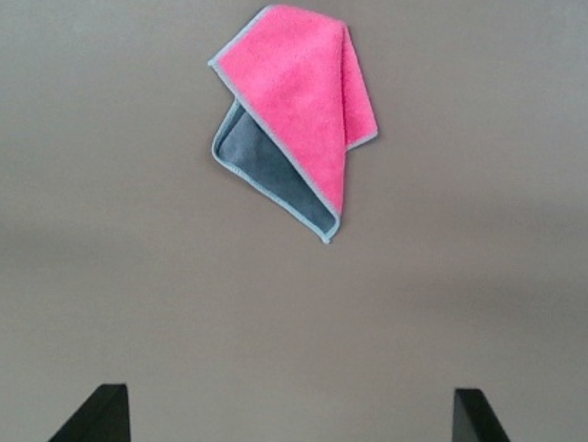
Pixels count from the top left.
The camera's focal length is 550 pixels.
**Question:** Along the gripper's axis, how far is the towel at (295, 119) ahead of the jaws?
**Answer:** around 15.4 in

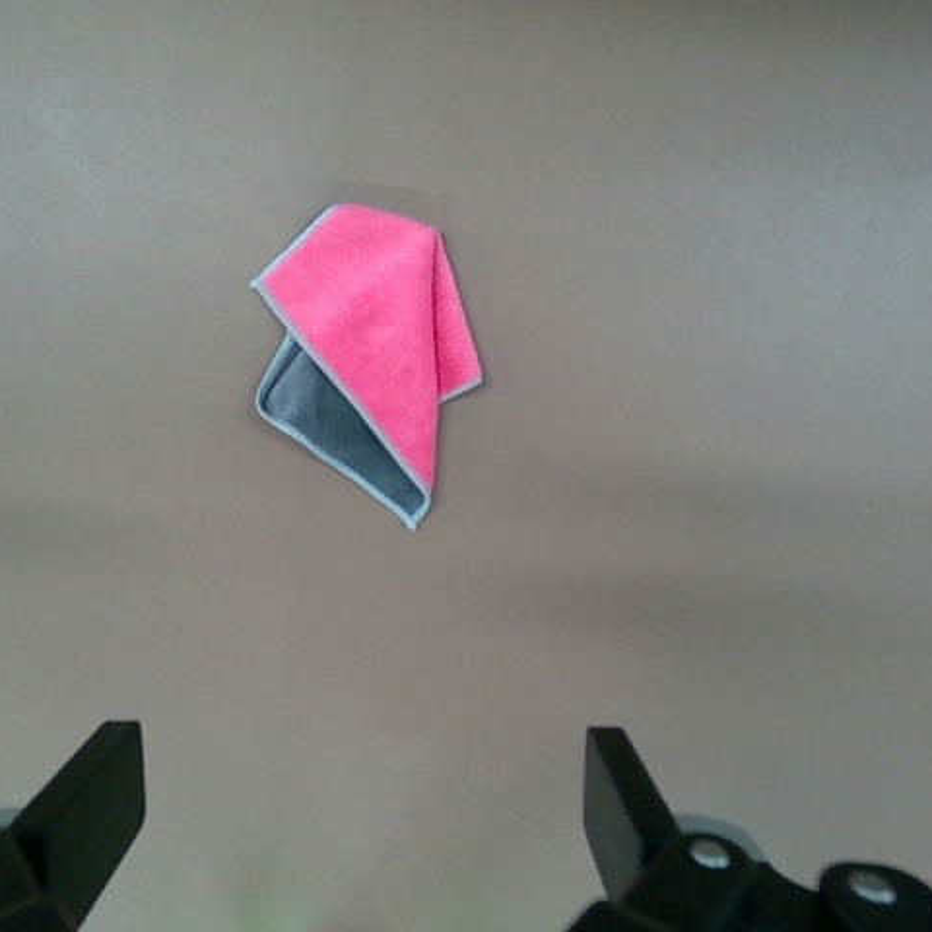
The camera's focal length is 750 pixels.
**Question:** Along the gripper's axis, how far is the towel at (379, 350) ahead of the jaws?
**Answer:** around 15.3 in

